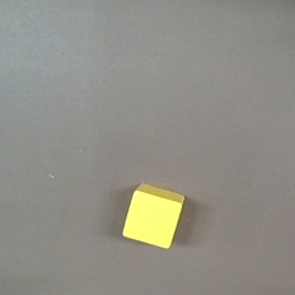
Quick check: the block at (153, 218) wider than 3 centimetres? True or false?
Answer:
true
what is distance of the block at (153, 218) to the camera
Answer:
491 millimetres
